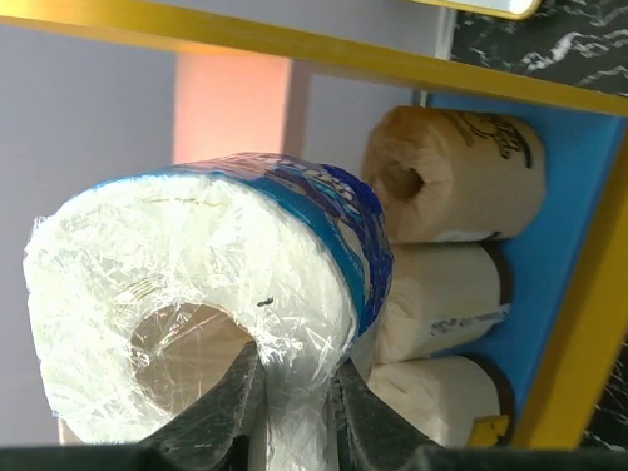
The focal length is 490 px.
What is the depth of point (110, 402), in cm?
15.1
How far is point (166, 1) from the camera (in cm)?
53.4
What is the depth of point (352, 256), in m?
0.132
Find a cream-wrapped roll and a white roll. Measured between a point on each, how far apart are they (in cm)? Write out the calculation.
Cream-wrapped roll: pixel (455, 177), depth ≈ 33.8 cm
White roll: pixel (166, 268), depth ≈ 13.0 cm
Difference in the image plane ≈ 15.7 cm
Depth difference = 33.8 − 13.0 = 20.8 cm
Distance = √(difference in the image plane² + depth difference²) = √(15.7² + 20.8²) = 26.1 cm
